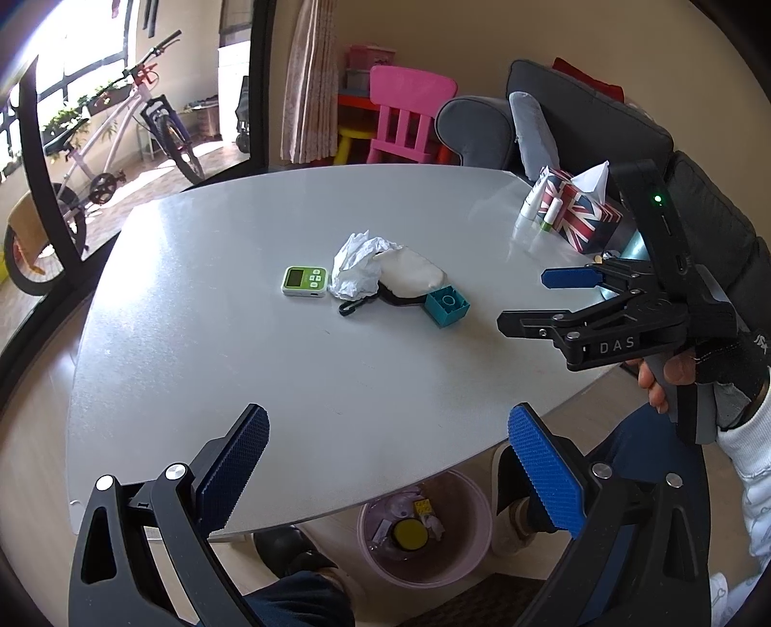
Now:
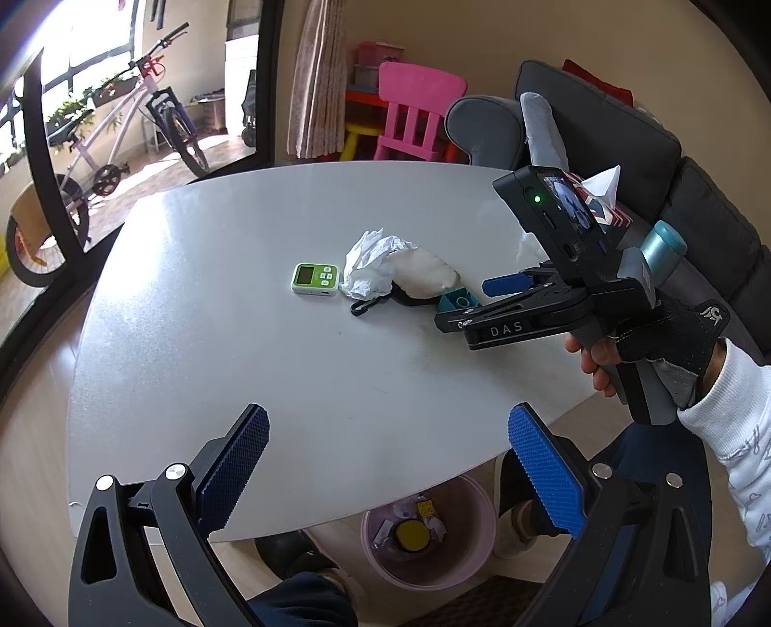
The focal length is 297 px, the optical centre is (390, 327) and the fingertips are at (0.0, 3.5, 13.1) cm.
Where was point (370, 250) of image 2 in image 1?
[356, 252]
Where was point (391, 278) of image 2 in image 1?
[377, 278]
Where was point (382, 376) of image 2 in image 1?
[371, 374]
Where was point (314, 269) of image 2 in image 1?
[304, 272]
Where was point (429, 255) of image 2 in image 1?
[415, 255]
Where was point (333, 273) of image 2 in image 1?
[322, 275]
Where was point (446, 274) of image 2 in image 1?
[432, 273]
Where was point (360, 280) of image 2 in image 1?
[347, 280]
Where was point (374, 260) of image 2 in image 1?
[360, 261]
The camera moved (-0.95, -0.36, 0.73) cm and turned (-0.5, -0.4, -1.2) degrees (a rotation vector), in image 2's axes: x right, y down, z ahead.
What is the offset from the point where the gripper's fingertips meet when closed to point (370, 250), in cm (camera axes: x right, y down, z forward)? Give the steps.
In image 1: (356, 252)
Lens distortion: small
Without the rotation = (356, 252) rotated by (0.5, 0.4, 1.2) degrees = (360, 249)
Parallax in x = 360 - 370 = -10 px
Pixels from centre = 360 - 390 = -30 px
Depth = (focal length × move right - pixels from centre × move ahead) / parallax = (297 × (-0.95) - (-30) × 0.73) / (-10) = (-282.15 - (-21.9)) / (-10) = -260.25 / (-10) = 26.0 cm
Right of the camera ≈ -1.7 cm
Down from the camera ≈ -6.9 cm
From the fingertips = (right, down, depth) - fingertips = (-1.7, -6.9, 26.0) - (0.0, 3.5, 13.1) = (-1.7, -10.4, 12.9) cm
If I closed now, would that point be between the fingertips? no
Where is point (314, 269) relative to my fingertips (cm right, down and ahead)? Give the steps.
In image 1: (304, 272)
Lens distortion: small
Without the rotation = (304, 272) rotated by (0.5, 0.4, 1.2) degrees = (307, 268)
Parallax in x = 307 - 314 = -7 px, too small to triangulate
Depth ≈ 29.6 cm
Right of the camera ≈ -7.8 cm
Down from the camera ≈ -5.9 cm
From the fingertips = (right, down, depth) - fingertips = (-7.8, -5.9, 29.6) - (0.0, 3.5, 13.1) = (-7.8, -9.4, 16.5) cm
If I closed now, would that point be between the fingertips? no
